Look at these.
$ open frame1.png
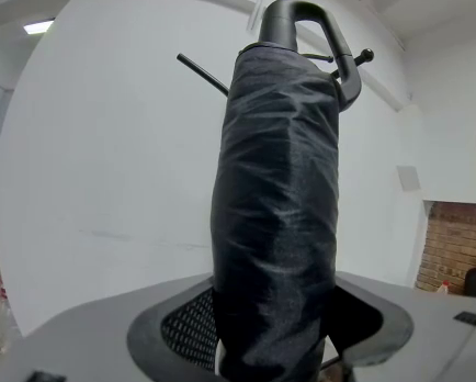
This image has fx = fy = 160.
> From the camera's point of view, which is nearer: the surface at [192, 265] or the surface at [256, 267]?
The surface at [256, 267]
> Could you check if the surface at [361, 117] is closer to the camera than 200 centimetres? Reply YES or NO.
YES
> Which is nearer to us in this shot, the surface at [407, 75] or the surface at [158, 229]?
The surface at [158, 229]
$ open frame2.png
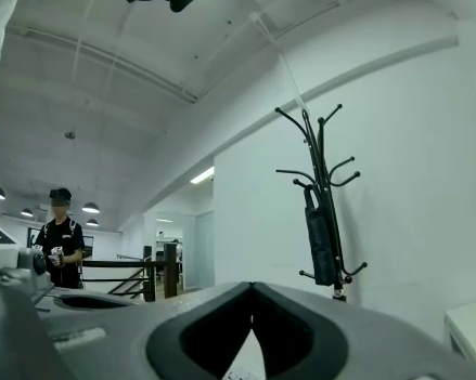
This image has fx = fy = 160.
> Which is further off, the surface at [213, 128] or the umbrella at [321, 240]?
The surface at [213, 128]
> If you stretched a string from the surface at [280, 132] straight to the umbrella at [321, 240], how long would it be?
Approx. 102.1 centimetres
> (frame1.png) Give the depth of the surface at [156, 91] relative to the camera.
Approx. 56.8 centimetres
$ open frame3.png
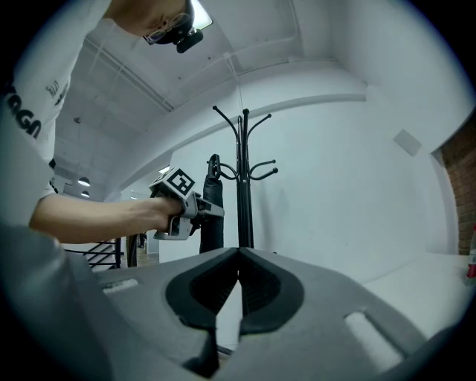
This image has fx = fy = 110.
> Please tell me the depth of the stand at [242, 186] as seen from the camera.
Approx. 42.5 centimetres
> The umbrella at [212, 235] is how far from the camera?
Approx. 30.7 centimetres
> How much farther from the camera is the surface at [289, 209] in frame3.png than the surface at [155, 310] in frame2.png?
57.3 centimetres
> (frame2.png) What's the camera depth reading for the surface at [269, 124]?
Approx. 139.2 centimetres
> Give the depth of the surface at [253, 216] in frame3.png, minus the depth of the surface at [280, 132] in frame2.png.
-55.9 centimetres
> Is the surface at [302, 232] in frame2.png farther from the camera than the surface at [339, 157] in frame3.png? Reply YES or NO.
YES
